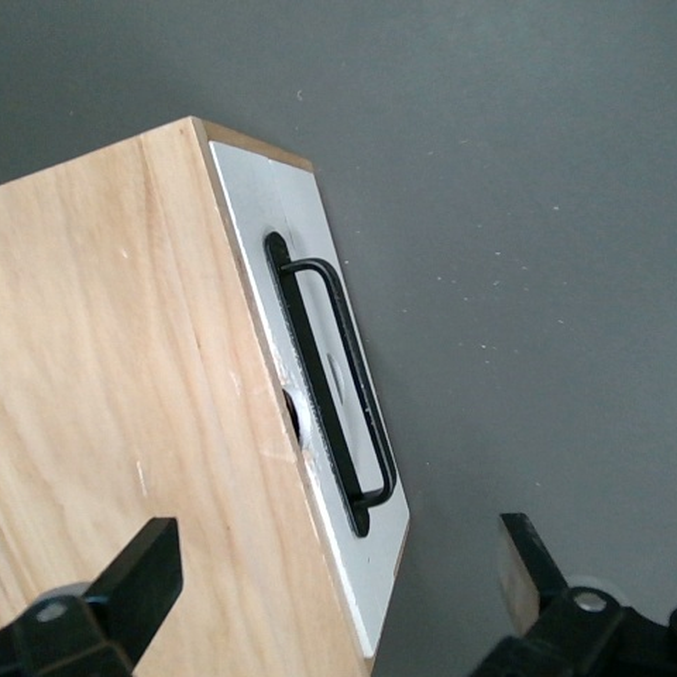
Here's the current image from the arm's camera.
Q1. Robot: what's my move to the black handle at (284, 268) in my own frame, on all axes?
(a) 45 mm to the right, then 93 mm up, then 175 mm forward (b) 45 mm to the right, then 93 mm down, then 175 mm forward (c) 45 mm to the left, then 93 mm down, then 175 mm forward (d) 45 mm to the left, then 93 mm up, then 175 mm forward
A1. (d) 45 mm to the left, then 93 mm up, then 175 mm forward

